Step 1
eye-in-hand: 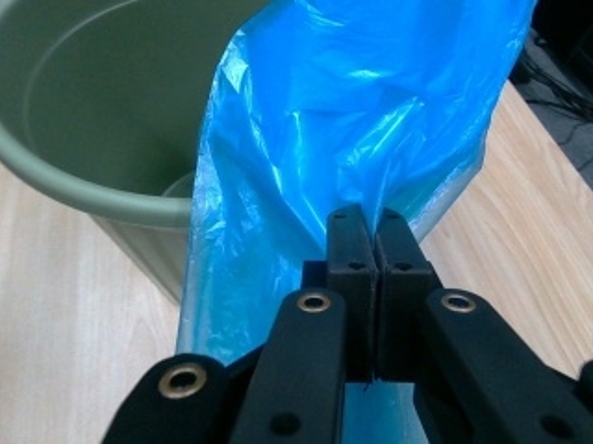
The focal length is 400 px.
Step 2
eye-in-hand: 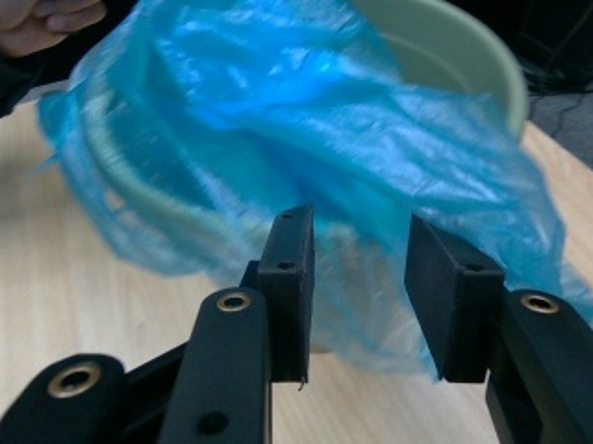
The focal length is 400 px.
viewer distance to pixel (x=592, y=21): 121.6 cm
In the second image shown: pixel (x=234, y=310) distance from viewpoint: 6.8 cm
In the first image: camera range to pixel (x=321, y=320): 6.8 cm
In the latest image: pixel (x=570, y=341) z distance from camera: 5.7 cm
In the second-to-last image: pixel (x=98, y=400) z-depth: 29.2 cm
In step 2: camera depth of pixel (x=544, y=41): 133.8 cm
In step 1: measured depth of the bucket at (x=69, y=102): 24.6 cm
